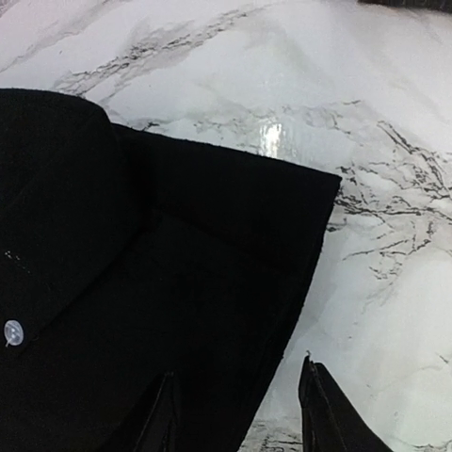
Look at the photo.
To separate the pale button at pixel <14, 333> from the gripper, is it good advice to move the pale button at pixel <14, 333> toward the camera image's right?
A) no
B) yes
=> A
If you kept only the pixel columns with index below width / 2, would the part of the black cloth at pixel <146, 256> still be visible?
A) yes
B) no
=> A
